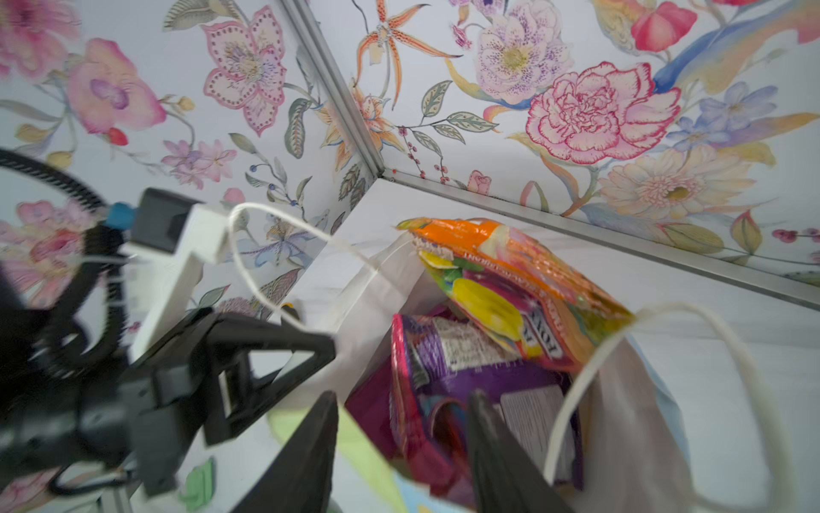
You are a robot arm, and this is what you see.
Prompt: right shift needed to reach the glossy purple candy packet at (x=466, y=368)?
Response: yes

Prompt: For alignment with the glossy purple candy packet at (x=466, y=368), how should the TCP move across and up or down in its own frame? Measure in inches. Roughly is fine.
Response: right 2 inches; down 3 inches

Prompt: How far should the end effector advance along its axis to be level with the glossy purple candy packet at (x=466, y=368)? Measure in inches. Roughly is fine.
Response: 3 inches

